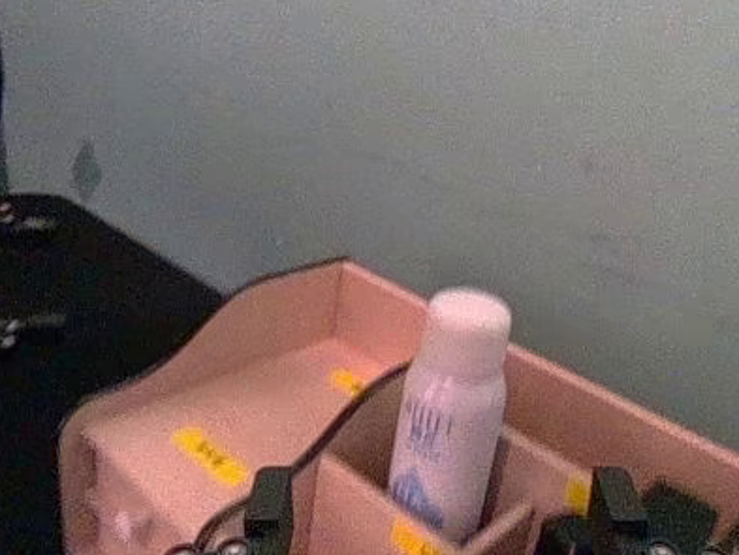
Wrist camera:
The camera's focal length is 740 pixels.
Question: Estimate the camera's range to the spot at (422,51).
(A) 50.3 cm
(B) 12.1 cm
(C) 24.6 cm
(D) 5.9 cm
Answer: A

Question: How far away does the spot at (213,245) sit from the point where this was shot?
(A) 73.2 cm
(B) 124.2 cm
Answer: A

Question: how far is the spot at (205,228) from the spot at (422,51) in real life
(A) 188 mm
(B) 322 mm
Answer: B

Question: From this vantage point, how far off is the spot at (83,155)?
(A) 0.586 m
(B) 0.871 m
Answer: B

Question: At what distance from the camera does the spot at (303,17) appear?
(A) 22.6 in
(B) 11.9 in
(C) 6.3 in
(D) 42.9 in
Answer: A

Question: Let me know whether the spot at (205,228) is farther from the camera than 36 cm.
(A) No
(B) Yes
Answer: B

